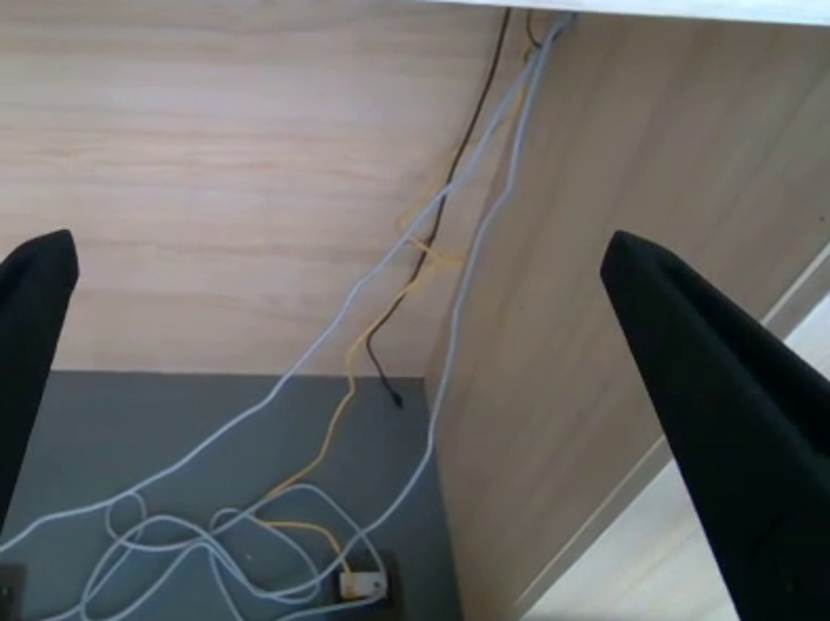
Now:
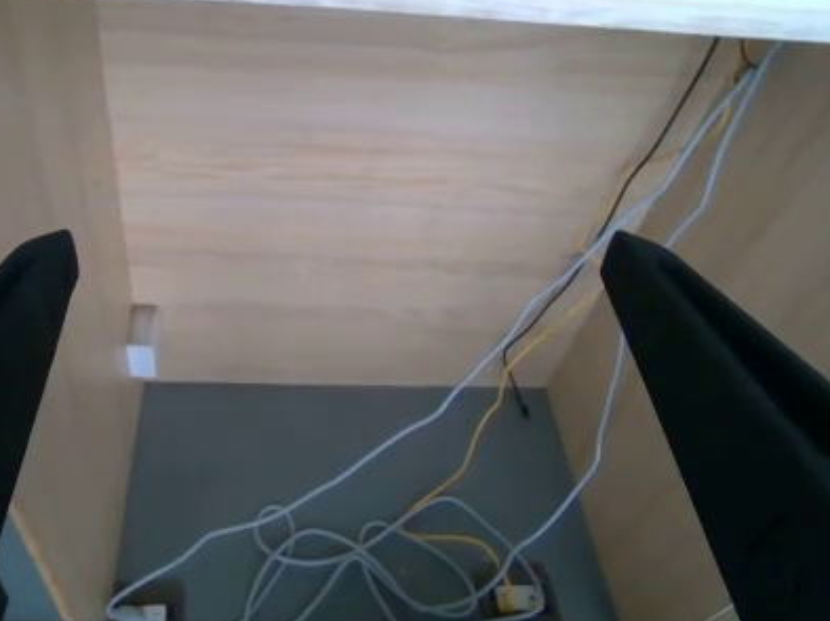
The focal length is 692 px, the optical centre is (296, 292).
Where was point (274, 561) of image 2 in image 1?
[120, 546]
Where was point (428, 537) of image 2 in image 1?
[279, 524]
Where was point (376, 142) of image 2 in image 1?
[192, 125]
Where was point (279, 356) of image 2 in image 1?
[146, 342]
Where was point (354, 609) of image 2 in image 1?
[195, 595]
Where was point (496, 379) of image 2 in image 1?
[370, 369]
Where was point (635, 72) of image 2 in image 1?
[437, 54]
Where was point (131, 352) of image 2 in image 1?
out of view
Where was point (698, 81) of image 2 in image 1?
[498, 61]
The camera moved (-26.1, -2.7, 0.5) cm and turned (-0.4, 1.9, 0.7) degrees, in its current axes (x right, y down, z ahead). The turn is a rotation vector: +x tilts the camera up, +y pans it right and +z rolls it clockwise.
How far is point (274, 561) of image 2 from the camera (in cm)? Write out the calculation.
In image 1: (120, 546)
Lens distortion: small
With the camera's turn undone = (120, 546) rotated by (0.4, -1.9, -0.7) degrees = (99, 545)
Disparity in x = 99 - 274 = -175 px
Pixels from centre = 99 - 296 = -197 px
Depth = (focal length × move right - pixels from centre × move ahead) / disparity = (692 × (-26.1) - (-197) × 0.5) / (-175) = (-18061.2 - (-98.5)) / (-175) = -17962.7 / (-175) = 102.6 cm
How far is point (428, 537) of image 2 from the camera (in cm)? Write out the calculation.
In image 1: (279, 524)
Lens distortion: small
With the camera's turn undone = (279, 524) rotated by (0.4, -1.9, -0.7) degrees = (259, 519)
Disparity in x = 259 - 428 = -169 px
Pixels from centre = 259 - 296 = -37 px
Depth = (focal length × move right - pixels from centre × move ahead) / disparity = (692 × (-26.1) - (-37) × 0.5) / (-169) = (-18061.2 - (-18.5)) / (-169) = -18042.7 / (-169) = 106.8 cm
